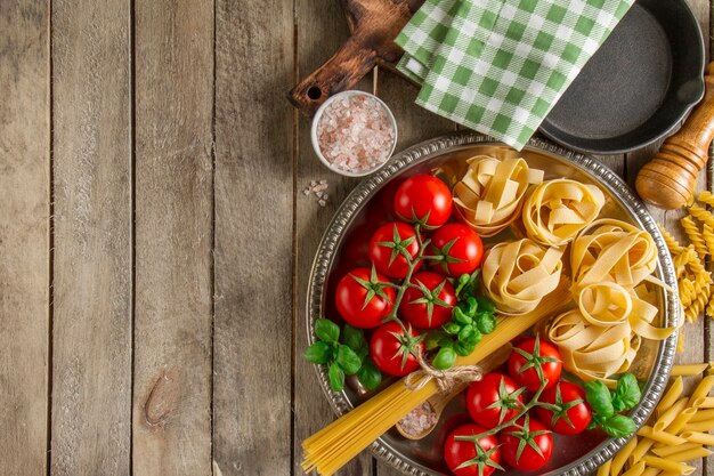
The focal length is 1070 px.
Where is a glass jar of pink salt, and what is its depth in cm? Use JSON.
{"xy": [354, 132], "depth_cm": 93.3}
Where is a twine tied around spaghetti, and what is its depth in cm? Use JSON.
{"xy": [441, 376], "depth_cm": 89.9}
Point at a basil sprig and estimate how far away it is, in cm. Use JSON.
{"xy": [462, 324], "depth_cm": 88.8}
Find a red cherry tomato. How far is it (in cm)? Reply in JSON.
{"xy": [364, 298], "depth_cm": 88.9}
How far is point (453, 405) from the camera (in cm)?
94.3
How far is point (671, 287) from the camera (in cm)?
94.3
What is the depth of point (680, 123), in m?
0.98
